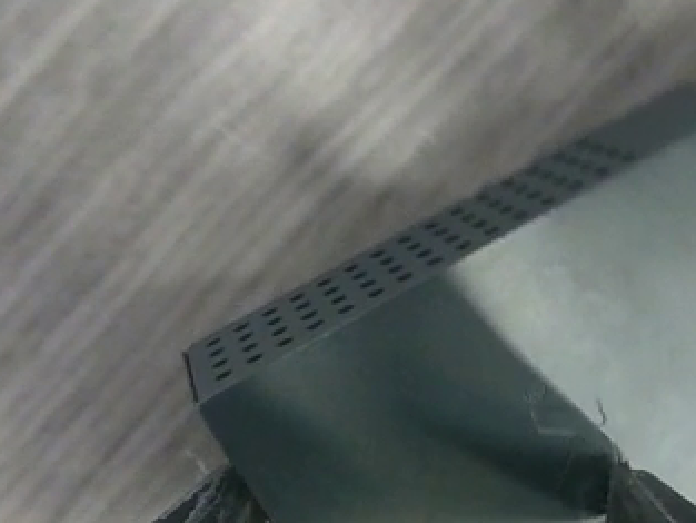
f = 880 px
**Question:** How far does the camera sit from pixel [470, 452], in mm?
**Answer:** The camera is 132 mm from pixel [470, 452].

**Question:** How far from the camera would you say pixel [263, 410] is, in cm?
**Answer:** I'd estimate 12.2 cm.

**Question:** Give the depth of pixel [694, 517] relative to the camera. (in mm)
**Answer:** Depth: 105 mm.

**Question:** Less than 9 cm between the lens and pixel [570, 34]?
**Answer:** no

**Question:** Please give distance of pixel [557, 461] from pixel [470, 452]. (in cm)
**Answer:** ~1.6 cm

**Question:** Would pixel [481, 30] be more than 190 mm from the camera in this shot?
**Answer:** no

